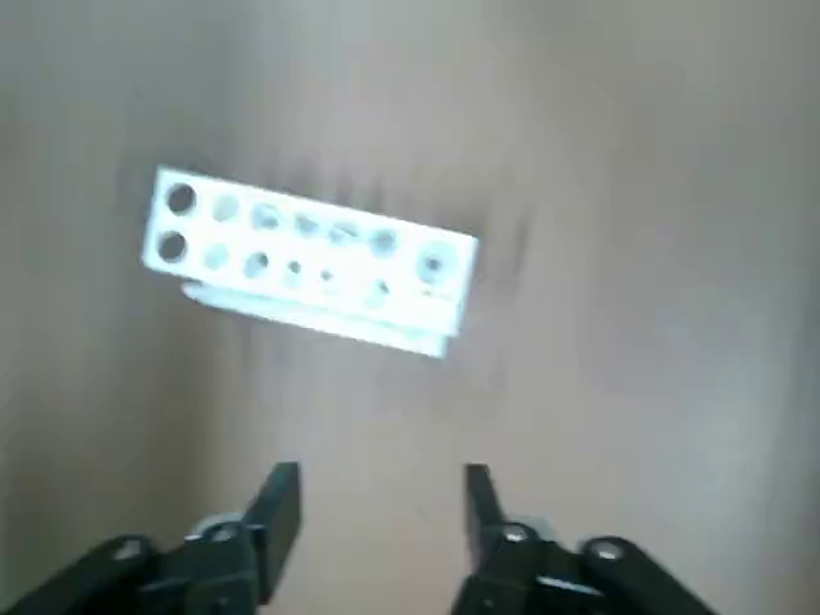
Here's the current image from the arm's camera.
The rack near (309, 262) is positioned to the gripper's left.
Ignoring sideways offset, the rack near (309, 262) is ahead of the fingertips along the approach axis by 205 mm.
